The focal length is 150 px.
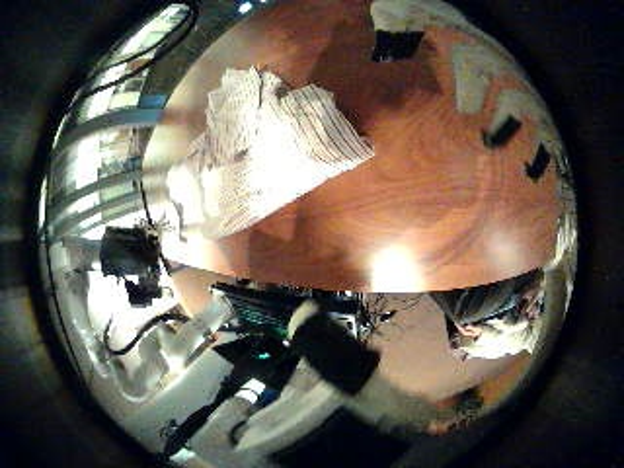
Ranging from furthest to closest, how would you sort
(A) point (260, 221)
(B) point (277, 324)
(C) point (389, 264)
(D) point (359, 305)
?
(B) point (277, 324), (D) point (359, 305), (A) point (260, 221), (C) point (389, 264)

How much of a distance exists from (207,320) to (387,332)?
1.420m

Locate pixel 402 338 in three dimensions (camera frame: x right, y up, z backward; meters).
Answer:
(0.905, -1.022, -1.026)

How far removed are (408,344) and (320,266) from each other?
5.435 feet

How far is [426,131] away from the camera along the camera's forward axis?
4.16 inches

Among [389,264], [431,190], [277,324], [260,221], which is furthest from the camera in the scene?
[277,324]

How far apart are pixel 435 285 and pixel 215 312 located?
650mm

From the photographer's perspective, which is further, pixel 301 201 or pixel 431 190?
pixel 301 201

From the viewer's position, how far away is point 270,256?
0.248m

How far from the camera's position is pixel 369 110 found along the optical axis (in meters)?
0.123

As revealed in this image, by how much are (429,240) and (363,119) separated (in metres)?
0.154

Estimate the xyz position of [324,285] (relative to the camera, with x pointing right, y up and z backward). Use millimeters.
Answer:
(27, -86, -219)

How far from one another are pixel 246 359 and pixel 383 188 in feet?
2.037

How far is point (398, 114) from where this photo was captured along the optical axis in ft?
0.366

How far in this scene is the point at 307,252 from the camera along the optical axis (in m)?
0.213

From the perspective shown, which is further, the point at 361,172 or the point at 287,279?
the point at 287,279

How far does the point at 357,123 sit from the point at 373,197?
85 millimetres

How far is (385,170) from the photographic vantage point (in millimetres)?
139

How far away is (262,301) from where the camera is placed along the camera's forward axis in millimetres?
403

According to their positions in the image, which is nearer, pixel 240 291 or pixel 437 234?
pixel 437 234

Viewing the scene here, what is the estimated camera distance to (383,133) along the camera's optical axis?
12.6cm

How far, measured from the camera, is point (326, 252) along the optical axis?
200 mm

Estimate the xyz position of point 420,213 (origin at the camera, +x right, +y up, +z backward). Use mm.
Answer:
(124, 18, -136)
